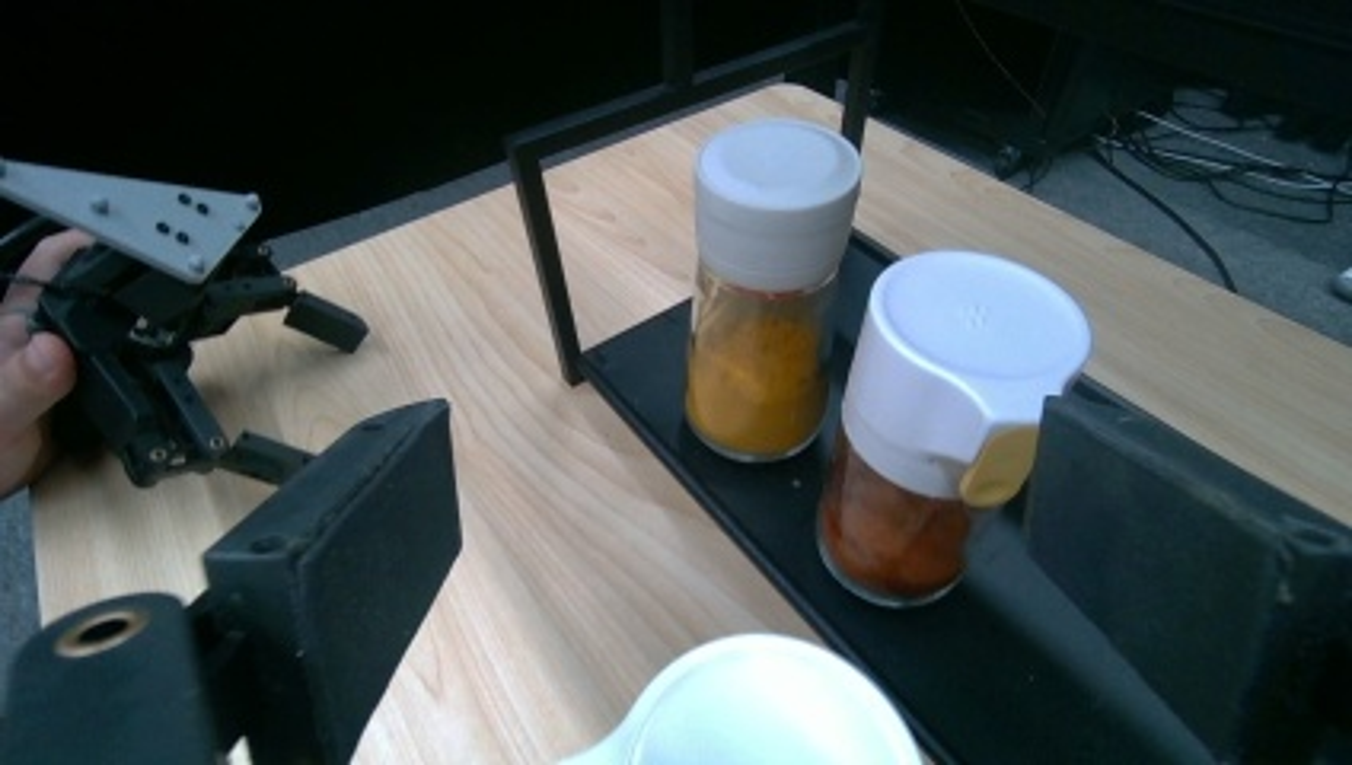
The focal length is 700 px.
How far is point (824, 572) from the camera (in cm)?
28.0
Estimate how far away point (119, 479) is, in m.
0.34
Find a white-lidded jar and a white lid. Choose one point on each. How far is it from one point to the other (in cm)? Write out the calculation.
White-lidded jar: at (776, 167), depth ≈ 23.2 cm
White lid: at (974, 336), depth ≈ 18.7 cm
Difference in the image plane ≈ 7.6 cm
Depth difference = 23.2 − 18.7 = 4.5 cm
Total distance = √(difference in the image plane² + depth difference²) = √(7.6² + 4.5²) = 8.8 cm
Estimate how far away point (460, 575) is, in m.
0.30
